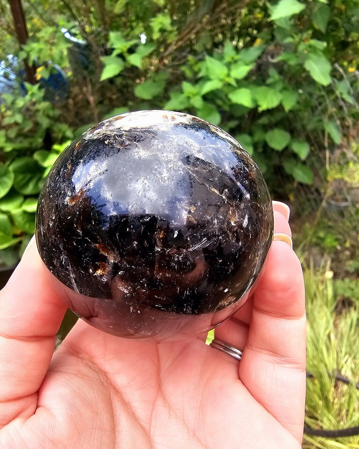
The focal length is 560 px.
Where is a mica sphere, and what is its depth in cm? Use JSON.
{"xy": [154, 226], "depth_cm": 14.0}
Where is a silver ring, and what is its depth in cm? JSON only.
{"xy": [226, 348], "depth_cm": 19.7}
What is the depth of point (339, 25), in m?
0.254
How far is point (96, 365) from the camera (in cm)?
18.2
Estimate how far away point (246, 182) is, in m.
0.151
